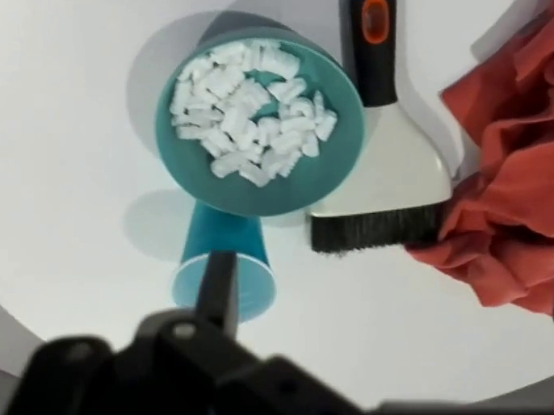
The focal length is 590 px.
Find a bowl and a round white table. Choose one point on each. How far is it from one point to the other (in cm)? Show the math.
Bowl: at (262, 195), depth ≈ 54.2 cm
Round white table: at (28, 98), depth ≈ 51.8 cm
Gap in the image plane ≈ 22.0 cm
Depth gap = 54.2 - 51.8 = 2.4 cm
Total distance = √(gap in the image plane² + depth gap²) = √(22.0² + 2.4²) = 22.1 cm
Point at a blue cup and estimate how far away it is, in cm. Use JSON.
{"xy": [222, 232], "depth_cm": 52.2}
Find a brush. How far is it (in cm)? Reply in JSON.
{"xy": [388, 165], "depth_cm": 55.2}
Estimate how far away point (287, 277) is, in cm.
68.2
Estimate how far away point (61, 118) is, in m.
0.533
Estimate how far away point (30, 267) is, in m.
0.652
